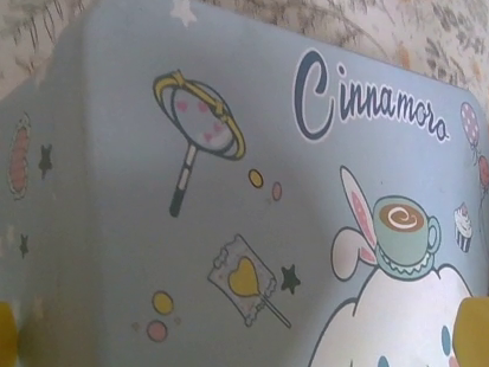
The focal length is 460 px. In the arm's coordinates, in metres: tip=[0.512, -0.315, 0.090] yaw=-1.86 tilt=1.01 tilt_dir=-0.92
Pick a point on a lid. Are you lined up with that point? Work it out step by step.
Lid: at (237, 223)
Going straight down, the gripper lands at: (237, 320)
Error right in the image ≈ -0.009 m
Error up in the image ≈ 0.018 m
Image right, in the arm's axes = (cos(yaw), sin(yaw)) = (cos(-1.86), sin(-1.86)) = (-0.285, -0.958)
Image up, in the arm's axes = (-sin(yaw), cos(yaw)) = (0.958, -0.285)
Move = error right * image right + error up * image up = -0.009 * (-0.285, -0.958) + 0.018 * (0.958, -0.285) = (0.020, 0.003) m
Target = tip + move = (0.512, -0.315) + (0.020, 0.003) = (0.532, -0.312) m
Distance to move = sqrt(0.020^2 + 0.003^2) = 0.02022 m
Lined up (within 0.02 m)? 0.02022 >= 0.02, so no
